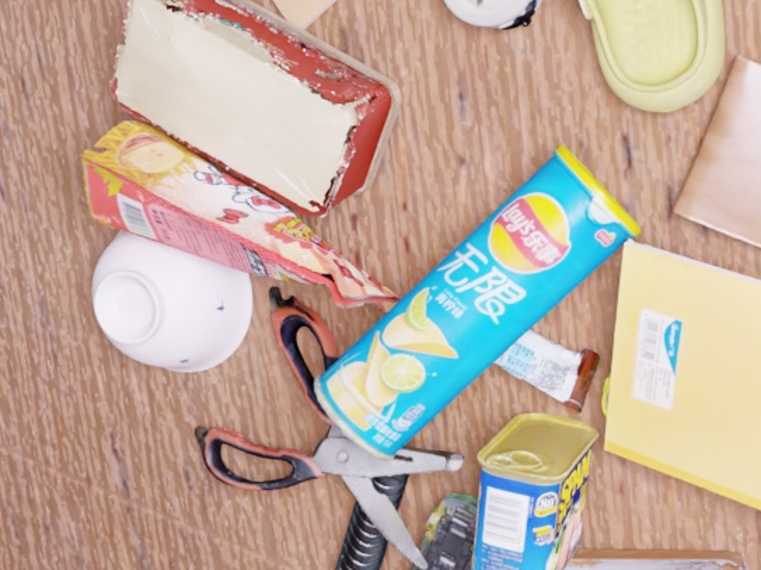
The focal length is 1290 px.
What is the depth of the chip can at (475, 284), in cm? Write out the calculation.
Opposite edges: (343, 434), (604, 189)
True size across the view: about 21.7 cm
Size in the image = sqrt((604 - 343)^2 + (434 - 189)^2) = 358 px
Depth = focal length * true size / size in the image = 1290 * 21.7 / 358 = 78.2 cm
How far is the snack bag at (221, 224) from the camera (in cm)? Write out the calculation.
Opposite edges: (84, 187), (396, 295)
True size across the view: about 20.9 cm
Size in the image = sqrt((396 - 84)^2 + (295 - 187)^2) = 330 px
Depth = focal length * true size / size in the image = 1290 * 20.9 / 330 = 81.7 cm
